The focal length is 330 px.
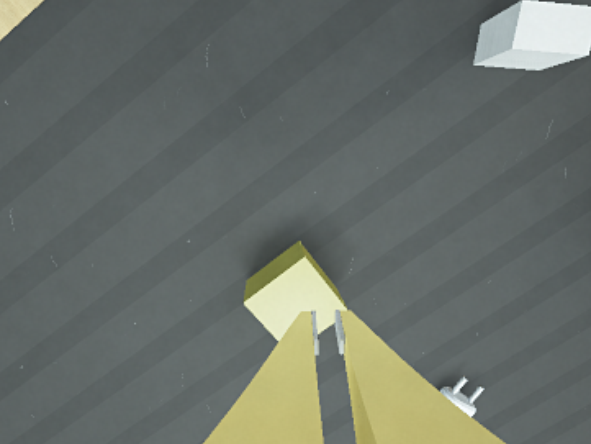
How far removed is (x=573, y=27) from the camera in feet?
0.620

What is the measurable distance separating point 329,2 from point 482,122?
0.405 ft

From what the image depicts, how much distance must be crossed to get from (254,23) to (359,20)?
6.3cm

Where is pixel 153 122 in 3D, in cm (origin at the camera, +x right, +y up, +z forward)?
(-8.9, 6.0, 21.3)

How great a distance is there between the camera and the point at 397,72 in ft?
0.720

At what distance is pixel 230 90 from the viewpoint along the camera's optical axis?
0.213 meters

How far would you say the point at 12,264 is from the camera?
222mm

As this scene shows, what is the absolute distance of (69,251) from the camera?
22.3 centimetres

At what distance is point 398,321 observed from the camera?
0.837 ft

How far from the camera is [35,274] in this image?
22.4 cm

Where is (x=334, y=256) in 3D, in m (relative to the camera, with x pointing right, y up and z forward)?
(0.029, -0.027, 0.240)

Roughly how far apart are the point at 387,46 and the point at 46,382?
0.340 m

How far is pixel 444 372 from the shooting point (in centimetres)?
26.9

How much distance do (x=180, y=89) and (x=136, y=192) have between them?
0.233ft

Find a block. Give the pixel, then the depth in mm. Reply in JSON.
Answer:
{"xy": [292, 292], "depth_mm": 202}
